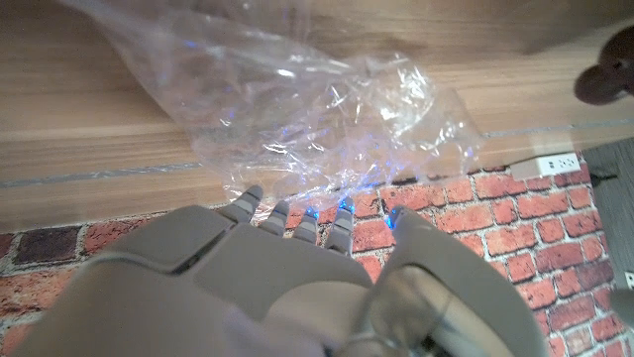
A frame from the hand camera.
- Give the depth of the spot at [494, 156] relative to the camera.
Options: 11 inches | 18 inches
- 18 inches
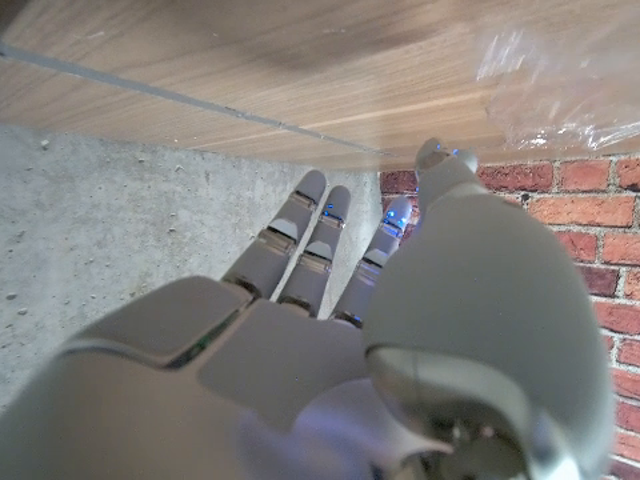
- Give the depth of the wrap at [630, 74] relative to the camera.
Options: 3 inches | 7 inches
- 7 inches
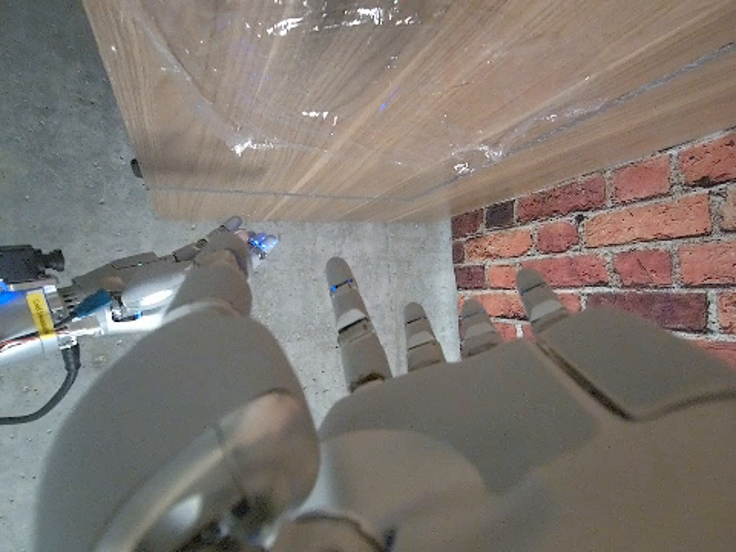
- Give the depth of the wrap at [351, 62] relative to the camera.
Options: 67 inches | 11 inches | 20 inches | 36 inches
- 11 inches
